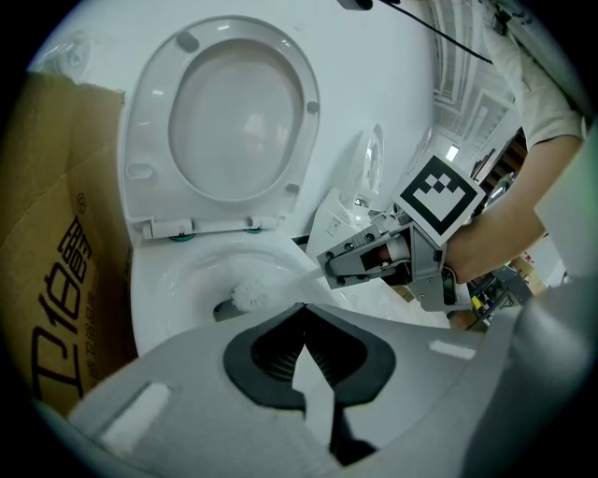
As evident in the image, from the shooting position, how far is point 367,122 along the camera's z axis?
0.716 m

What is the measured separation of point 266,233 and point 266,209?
71 millimetres

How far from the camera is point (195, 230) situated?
24.2 cm

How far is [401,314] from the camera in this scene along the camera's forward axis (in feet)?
3.633

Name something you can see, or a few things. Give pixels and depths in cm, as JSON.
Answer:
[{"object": "white toilet bowl", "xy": [177, 281], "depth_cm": 20.1}]

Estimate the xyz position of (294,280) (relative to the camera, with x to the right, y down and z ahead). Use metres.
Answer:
(-0.013, 0.116, 0.358)

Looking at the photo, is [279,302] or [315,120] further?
[279,302]

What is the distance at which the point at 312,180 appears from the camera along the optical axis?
769 millimetres

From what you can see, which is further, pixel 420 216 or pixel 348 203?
pixel 348 203

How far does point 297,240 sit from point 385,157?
4.018 feet

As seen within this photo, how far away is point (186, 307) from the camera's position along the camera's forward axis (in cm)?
22.1

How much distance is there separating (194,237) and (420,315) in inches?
79.66

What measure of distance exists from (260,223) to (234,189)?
0.105 m

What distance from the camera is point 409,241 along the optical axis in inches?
4.64

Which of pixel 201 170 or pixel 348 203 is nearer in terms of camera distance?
pixel 201 170

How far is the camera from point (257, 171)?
0.271 m

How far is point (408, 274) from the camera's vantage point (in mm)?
133

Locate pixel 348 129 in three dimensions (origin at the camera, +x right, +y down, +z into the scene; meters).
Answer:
(0.273, -0.611, 0.663)
